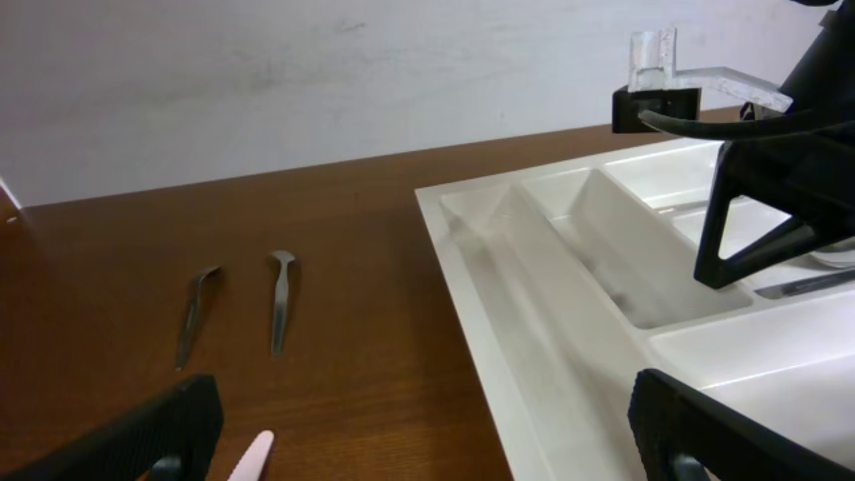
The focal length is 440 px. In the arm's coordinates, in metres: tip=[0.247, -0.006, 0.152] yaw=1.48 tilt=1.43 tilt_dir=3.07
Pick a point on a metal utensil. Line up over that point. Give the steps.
Metal utensil: pixel (191, 321)
Spot straight below the gripper: below the picture
Gap right in the picture ≈ -0.223 m
Gap up in the picture ≈ 0.206 m
Picture right, in the arm's axes = (cos(yaw), sin(yaw)) = (cos(1.48), sin(1.48)) = (0.091, 0.996)
Picture up, in the arm's axes = (-sin(yaw), cos(yaw)) = (-0.996, 0.091)
Move = gap right × picture right + gap up × picture up = -0.223 × (0.091, 0.996) + 0.206 × (-0.996, 0.091) = (-0.225, -0.203) m
New position = tip + move = (0.247, -0.006) + (-0.225, -0.203) = (0.022, -0.209) m
Distance to move = √((-0.225)² + (-0.203)²) = 0.303 m
Lined up before the move (within 0.02 m)? 0.303 ≥ 0.02, so no
